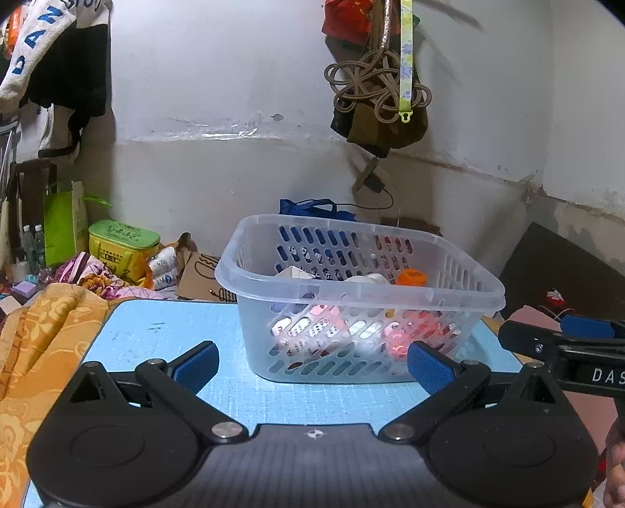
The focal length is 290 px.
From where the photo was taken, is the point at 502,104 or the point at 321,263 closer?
the point at 321,263

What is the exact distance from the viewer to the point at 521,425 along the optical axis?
5.0 centimetres

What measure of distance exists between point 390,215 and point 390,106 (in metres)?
0.459

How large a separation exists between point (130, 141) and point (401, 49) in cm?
93.2

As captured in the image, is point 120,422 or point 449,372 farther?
point 449,372

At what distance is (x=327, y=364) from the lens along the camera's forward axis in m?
0.269

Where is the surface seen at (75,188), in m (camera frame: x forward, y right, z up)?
(0.733, -0.829, 0.311)

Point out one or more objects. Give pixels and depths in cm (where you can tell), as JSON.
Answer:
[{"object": "orange patterned cloth", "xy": [34, 351]}, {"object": "orange-capped bottle", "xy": [411, 277], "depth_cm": 34.1}, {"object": "clear slotted plastic basket", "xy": [461, 297]}, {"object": "light blue mat", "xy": [163, 335], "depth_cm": 31.9}]

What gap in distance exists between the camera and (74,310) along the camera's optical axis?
617mm

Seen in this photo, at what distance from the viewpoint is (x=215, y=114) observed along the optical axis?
83.0 centimetres

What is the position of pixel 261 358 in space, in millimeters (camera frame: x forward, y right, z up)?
(268, -48, -78)

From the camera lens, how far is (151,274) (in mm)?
914

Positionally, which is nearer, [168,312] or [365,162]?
[168,312]

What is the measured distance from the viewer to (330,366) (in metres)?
0.271

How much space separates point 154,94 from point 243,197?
1.722 feet

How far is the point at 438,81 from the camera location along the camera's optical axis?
81.2 centimetres

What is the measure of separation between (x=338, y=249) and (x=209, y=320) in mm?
197

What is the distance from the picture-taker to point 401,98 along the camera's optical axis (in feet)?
1.942
